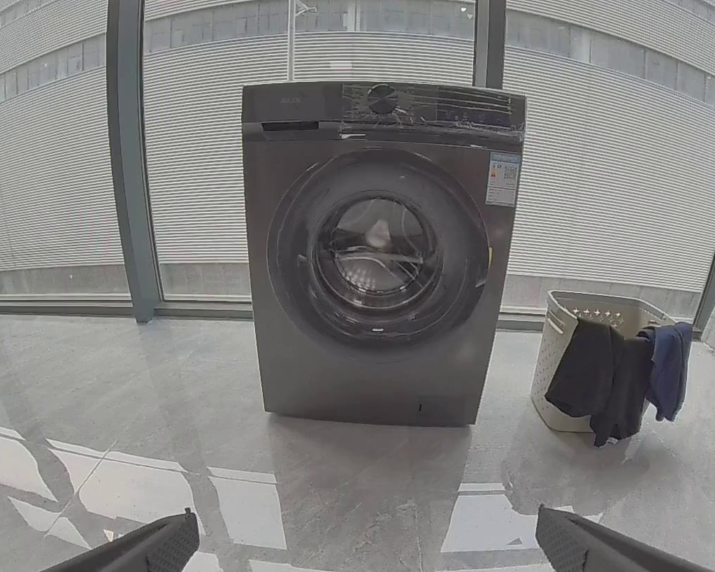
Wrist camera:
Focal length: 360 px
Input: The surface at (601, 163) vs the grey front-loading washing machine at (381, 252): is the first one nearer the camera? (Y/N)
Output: N
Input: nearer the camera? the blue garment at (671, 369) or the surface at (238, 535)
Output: It's the surface at (238, 535).
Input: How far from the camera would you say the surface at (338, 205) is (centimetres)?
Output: Maybe 77.7 centimetres.
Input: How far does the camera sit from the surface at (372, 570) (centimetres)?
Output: 54.4 centimetres or so.
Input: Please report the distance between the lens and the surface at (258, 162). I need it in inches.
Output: I'd say 29.7 inches.
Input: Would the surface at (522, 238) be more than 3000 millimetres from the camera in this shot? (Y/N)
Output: N
